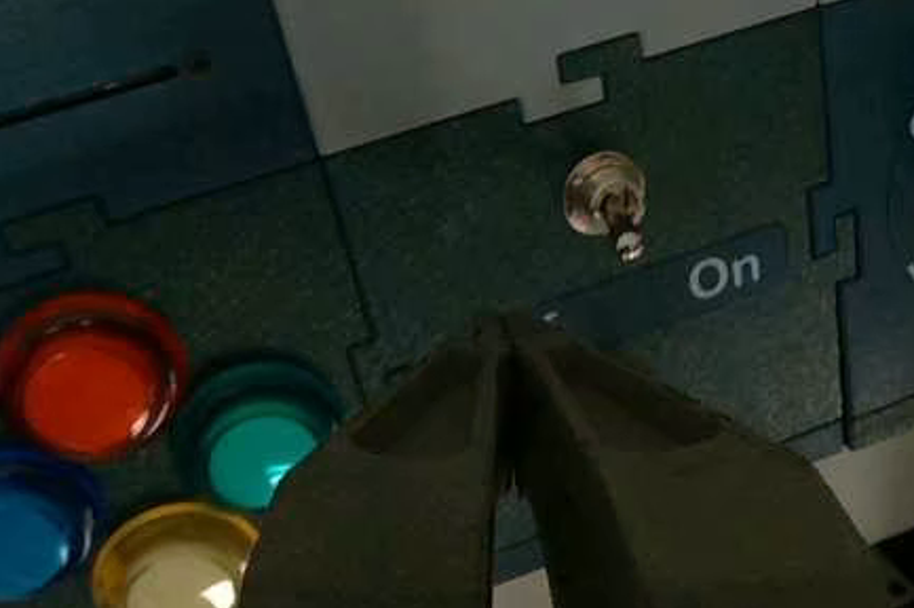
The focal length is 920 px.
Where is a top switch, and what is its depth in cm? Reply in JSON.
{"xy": [602, 197], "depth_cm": 17.3}
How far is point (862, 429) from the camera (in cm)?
21.6
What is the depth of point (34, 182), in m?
0.150
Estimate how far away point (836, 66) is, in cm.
18.2
